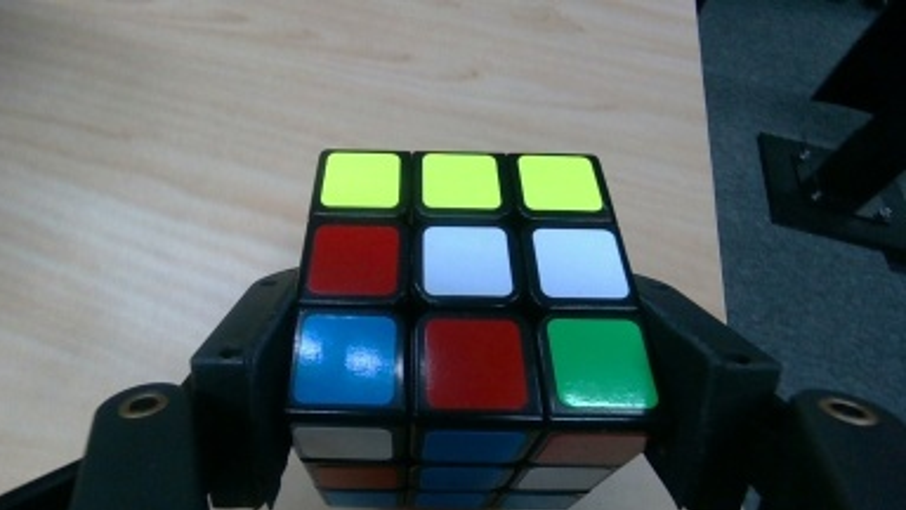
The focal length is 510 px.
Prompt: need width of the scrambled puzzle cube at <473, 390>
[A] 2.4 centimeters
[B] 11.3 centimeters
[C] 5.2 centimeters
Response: [C] 5.2 centimeters

